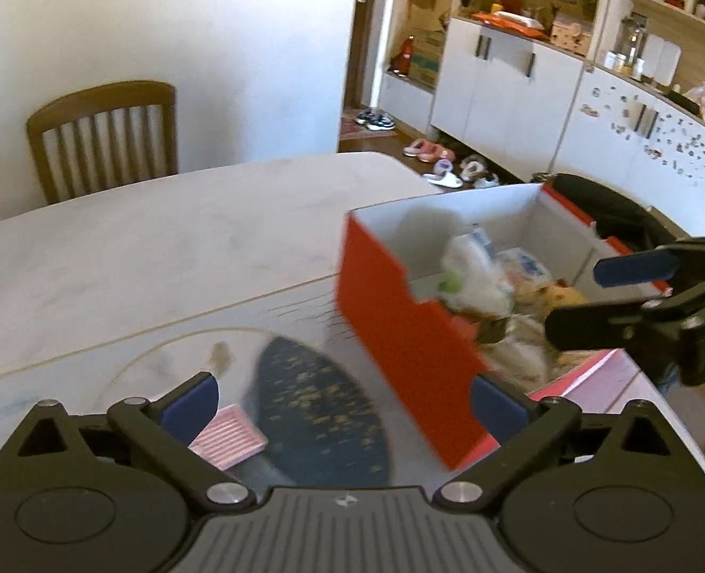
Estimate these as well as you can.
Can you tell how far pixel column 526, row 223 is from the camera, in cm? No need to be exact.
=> Close to 48 cm.
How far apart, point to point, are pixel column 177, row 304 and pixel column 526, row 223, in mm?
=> Approximately 431 mm.
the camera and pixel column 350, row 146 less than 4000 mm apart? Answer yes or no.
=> Yes.
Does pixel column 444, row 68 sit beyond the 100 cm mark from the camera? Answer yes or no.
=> Yes.
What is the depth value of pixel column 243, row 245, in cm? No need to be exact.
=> 45 cm or so.
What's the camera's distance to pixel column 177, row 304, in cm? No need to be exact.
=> 37 cm from the camera.
